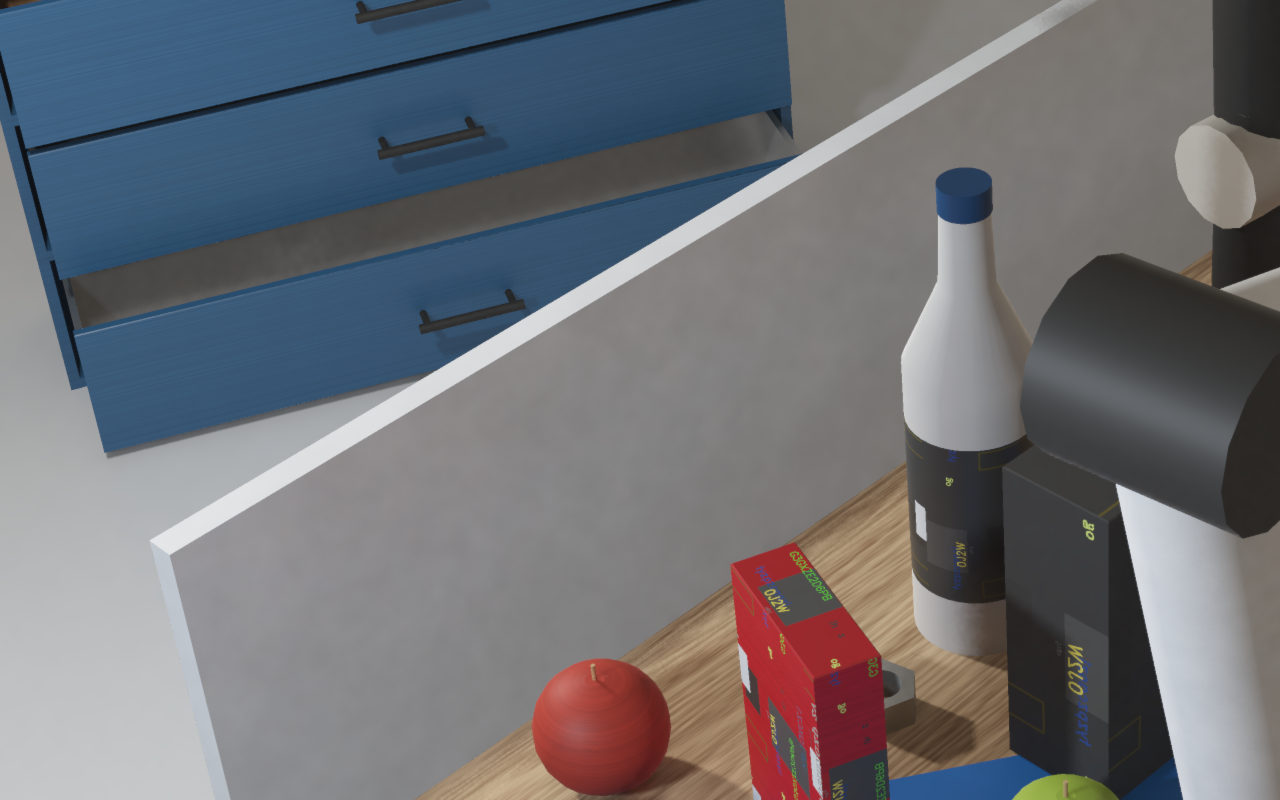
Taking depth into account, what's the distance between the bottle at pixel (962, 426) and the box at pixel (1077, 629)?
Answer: About 0.5 feet, straight-line.
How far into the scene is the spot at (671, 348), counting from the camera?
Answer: The camera is 6.1 feet from the spot at (671, 348).
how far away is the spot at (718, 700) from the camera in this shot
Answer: Depth: 5.4 feet.
